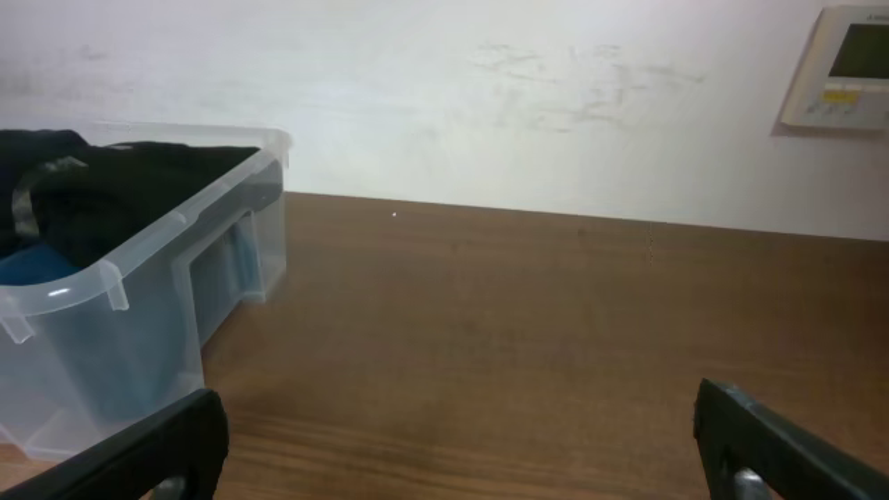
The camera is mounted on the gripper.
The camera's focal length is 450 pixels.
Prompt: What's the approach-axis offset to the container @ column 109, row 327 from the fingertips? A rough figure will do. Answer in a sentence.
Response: That'd be 12 cm.

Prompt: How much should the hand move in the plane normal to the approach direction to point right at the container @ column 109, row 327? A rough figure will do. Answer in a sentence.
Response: Move the gripper 17 cm left and 6 cm down.

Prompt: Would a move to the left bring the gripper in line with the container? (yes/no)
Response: yes

